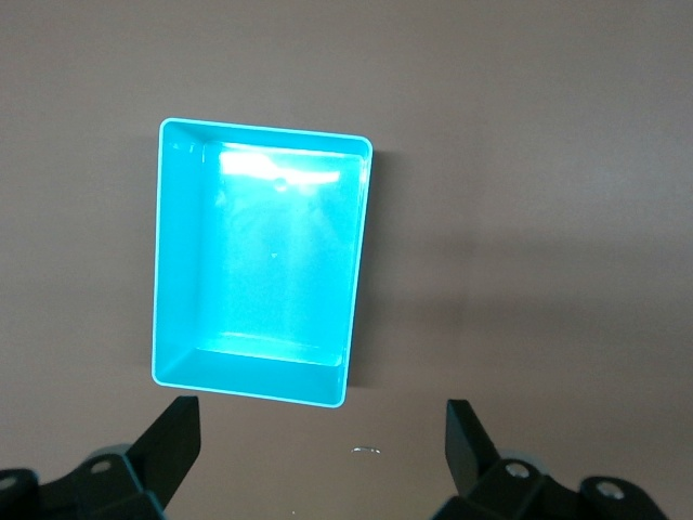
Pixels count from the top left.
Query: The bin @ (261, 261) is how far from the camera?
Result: 58.9 cm
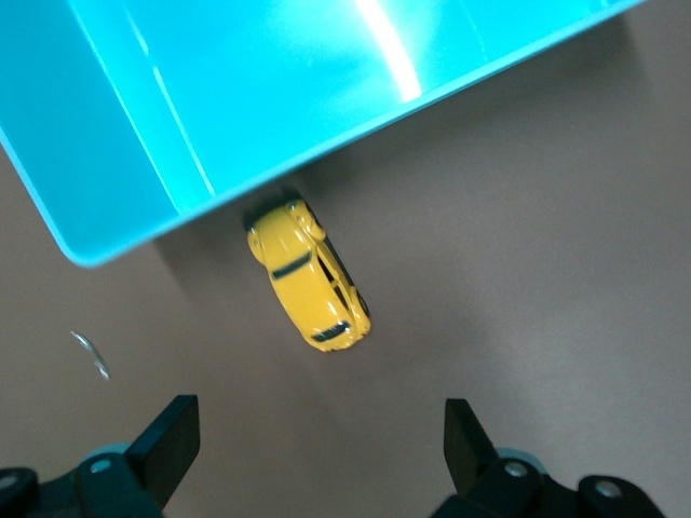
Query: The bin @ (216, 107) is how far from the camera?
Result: 27.7 cm
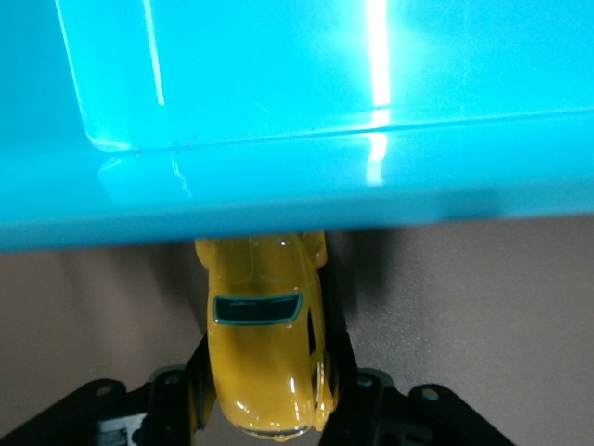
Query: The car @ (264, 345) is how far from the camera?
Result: 11.8 cm
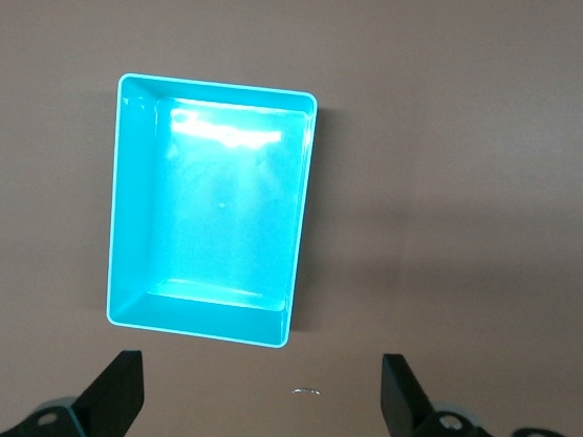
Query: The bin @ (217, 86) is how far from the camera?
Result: 47.9 cm
